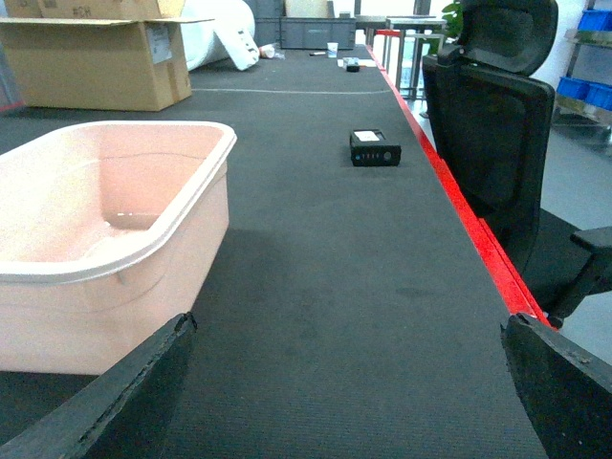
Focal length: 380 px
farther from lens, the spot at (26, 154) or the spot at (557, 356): spot at (26, 154)
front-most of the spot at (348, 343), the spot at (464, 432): spot at (464, 432)
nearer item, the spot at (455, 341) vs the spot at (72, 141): spot at (455, 341)
